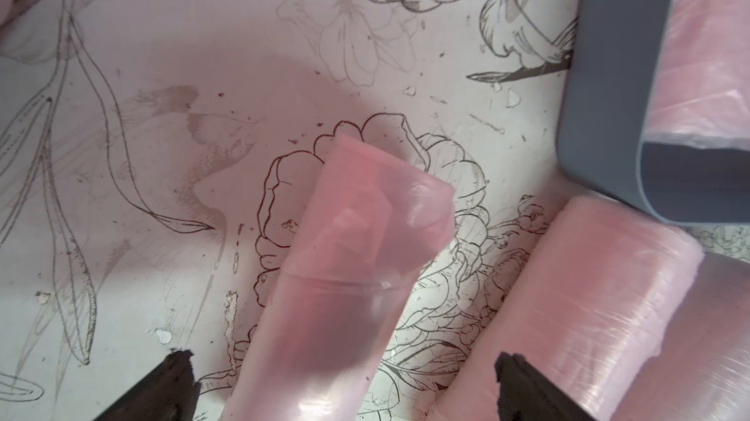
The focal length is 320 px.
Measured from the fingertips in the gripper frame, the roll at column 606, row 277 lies 9.6 cm right, 0.8 cm up and 3.0 cm forward.
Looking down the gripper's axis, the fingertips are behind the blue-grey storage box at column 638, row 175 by 3.8 cm.
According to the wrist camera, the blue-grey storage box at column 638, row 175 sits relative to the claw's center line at 4.3 cm up.
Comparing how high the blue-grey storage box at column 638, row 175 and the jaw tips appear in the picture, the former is higher.
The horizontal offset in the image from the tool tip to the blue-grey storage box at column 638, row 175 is 10.0 cm right.
